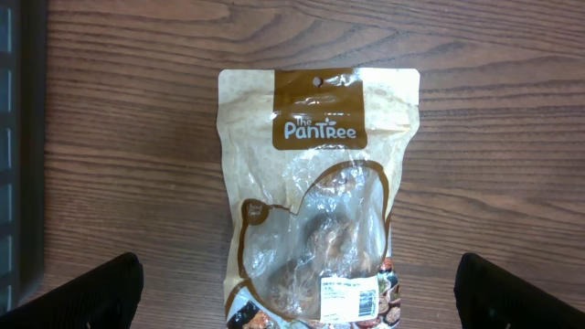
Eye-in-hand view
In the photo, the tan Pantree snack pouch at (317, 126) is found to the right of the gripper.
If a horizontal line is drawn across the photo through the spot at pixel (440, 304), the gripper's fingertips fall above it.
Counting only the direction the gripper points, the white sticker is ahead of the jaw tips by 9.4 cm.
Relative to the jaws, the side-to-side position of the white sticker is 4.6 cm to the right.
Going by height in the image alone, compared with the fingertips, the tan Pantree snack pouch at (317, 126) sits higher.
